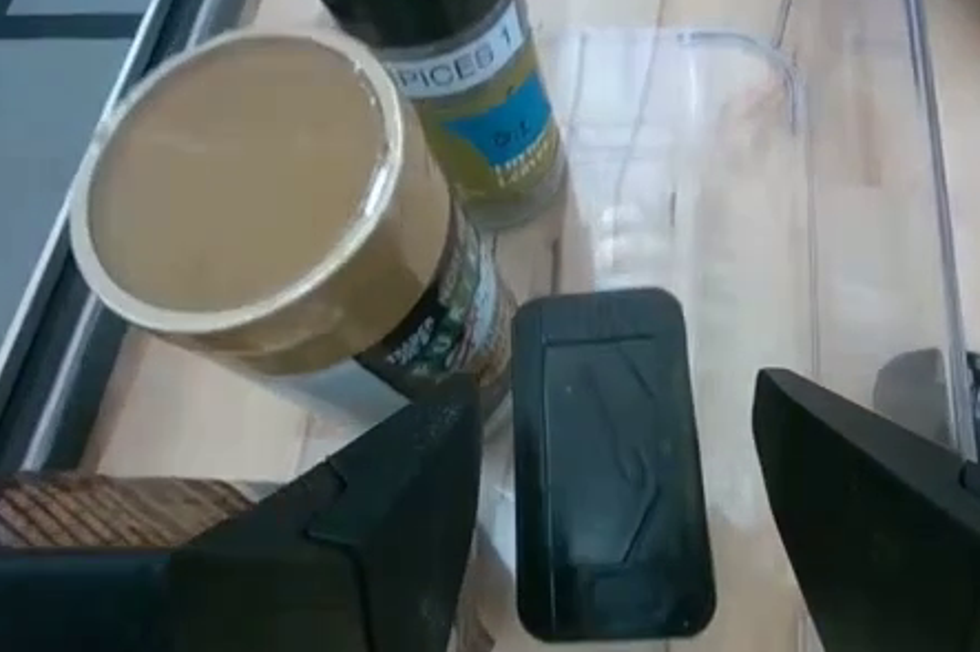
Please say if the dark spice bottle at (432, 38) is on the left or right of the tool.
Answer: Going by the photo, left.
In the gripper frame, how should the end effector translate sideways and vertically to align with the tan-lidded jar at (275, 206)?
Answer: Shift 5.5 cm to the left and 2.8 cm up.
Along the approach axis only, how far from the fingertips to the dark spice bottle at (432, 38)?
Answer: About 6.7 cm along the axis.
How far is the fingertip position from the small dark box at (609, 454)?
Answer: 1.2 cm.
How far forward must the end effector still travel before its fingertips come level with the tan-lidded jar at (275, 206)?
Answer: 1.2 cm along the approach axis.
